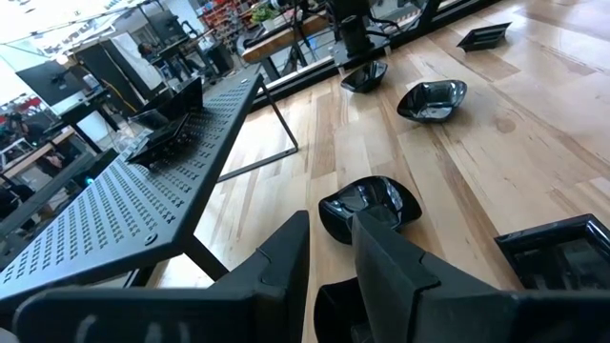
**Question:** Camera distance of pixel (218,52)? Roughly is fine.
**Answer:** The camera is 411cm from pixel (218,52).

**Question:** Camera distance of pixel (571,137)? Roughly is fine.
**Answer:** The camera is 29cm from pixel (571,137).

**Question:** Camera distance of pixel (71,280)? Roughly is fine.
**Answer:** The camera is 21cm from pixel (71,280).

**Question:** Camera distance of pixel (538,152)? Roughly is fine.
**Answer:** The camera is 29cm from pixel (538,152).

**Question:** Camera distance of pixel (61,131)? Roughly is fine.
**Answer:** The camera is 336cm from pixel (61,131).

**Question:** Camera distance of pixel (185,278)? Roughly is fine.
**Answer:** The camera is 39cm from pixel (185,278).

